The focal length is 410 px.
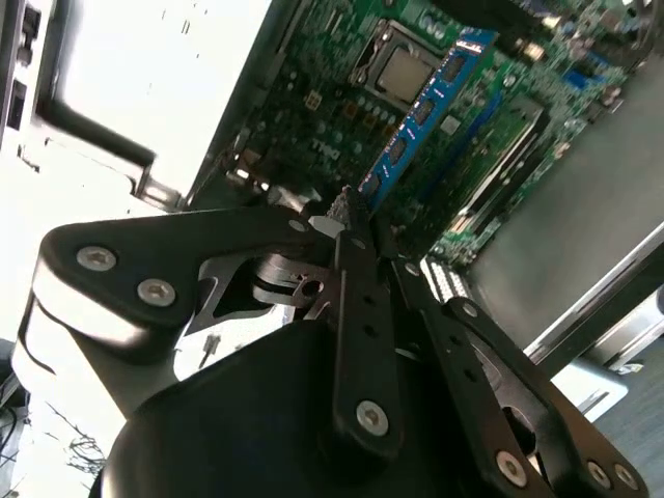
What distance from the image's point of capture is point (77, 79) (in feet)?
0.64

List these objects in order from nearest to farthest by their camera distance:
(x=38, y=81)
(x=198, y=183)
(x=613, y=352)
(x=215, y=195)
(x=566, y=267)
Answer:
1. (x=38, y=81)
2. (x=198, y=183)
3. (x=215, y=195)
4. (x=566, y=267)
5. (x=613, y=352)

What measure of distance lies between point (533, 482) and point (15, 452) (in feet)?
7.92

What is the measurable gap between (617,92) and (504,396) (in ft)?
1.06

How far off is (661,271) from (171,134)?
0.28m

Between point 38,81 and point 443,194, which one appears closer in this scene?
point 38,81

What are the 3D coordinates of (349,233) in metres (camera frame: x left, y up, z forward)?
(-0.006, 0.004, 0.127)

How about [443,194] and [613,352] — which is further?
[613,352]

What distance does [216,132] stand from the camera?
0.21 metres

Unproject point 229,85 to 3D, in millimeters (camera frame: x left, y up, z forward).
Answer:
(49, 77, 197)

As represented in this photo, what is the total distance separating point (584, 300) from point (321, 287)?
0.20m

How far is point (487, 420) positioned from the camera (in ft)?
0.25

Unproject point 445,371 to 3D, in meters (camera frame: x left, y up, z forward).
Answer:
(-0.024, -0.026, 0.084)

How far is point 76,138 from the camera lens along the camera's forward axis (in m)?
0.20

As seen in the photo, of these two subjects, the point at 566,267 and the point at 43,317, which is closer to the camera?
the point at 43,317

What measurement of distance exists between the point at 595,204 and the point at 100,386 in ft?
1.09

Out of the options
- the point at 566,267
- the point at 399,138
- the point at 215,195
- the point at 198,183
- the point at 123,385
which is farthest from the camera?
the point at 566,267

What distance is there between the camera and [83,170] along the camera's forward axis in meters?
0.21

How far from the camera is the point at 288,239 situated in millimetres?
110

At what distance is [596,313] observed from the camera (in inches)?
9.77

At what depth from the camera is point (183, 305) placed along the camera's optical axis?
0.248 ft

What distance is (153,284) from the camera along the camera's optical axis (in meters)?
0.08

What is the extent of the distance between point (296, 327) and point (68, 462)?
2.25 metres
